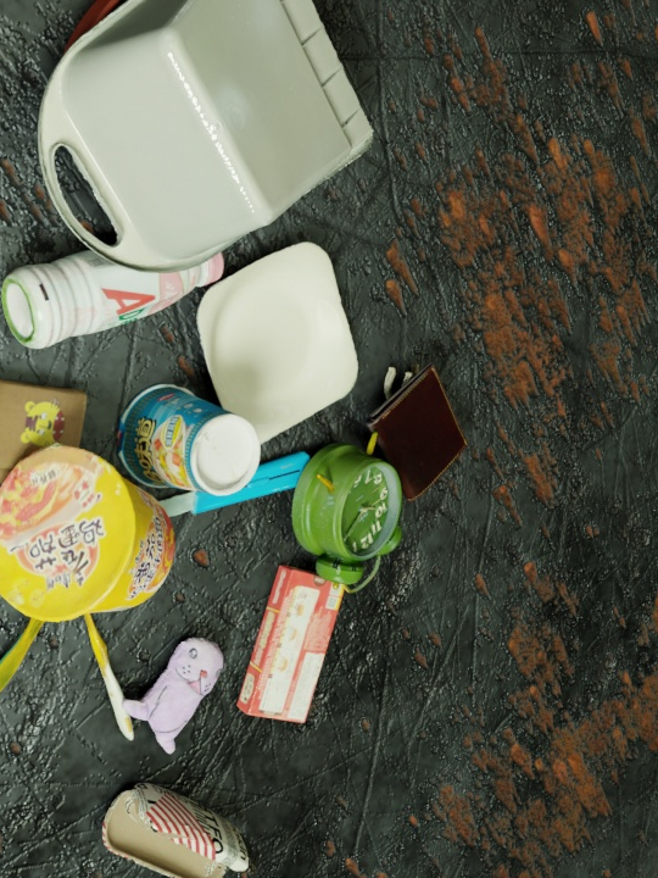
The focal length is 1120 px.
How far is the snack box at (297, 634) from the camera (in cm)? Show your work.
Edges: (313, 574), (269, 718)
Actual span across the view: about 15.4 cm
Span in pixels = sqrt((313 - 269)^2 + (718 - 574)^2) = 151 px
Distance from the camera = focal length * actual span / span in pixels = 1120 * 15.4 / 151 = 114.2 cm
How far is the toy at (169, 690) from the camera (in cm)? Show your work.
Edges: (221, 649), (149, 725)
Actual span across the view: about 9.9 cm
Span in pixels = sqrt((221 - 149)^2 + (725 - 649)^2) = 105 px
Distance from the camera = focal length * actual span / span in pixels = 1120 * 9.9 / 105 = 105.6 cm
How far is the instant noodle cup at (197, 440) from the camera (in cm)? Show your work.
Edges: (117, 442), (260, 442)
Actual span across the view: about 12.6 cm
Span in pixels = 260 - 117 = 143 px
Distance from the camera = focal length * actual span / span in pixels = 1120 * 12.6 / 143 = 98.7 cm
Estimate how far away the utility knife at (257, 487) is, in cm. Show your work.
Edges: (163, 506), (310, 457)
Actual span across the view: about 14.9 cm
Span in pixels = sqrt((310 - 163)^2 + (506 - 457)^2) = 155 px
Distance from the camera = focal length * actual span / span in pixels = 1120 * 14.9 / 155 = 107.7 cm
